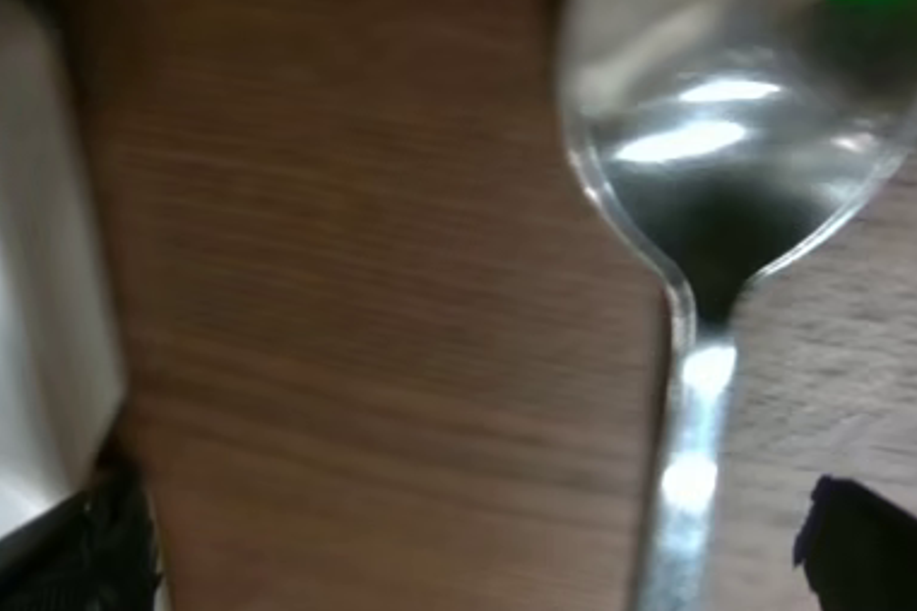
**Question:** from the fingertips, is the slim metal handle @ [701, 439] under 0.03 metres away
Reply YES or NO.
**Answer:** NO

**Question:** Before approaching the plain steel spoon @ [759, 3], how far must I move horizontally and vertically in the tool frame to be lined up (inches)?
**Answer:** 1.4 inches right; 2.2 inches up

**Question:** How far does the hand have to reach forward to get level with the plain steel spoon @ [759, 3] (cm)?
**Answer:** 2.8 centimetres

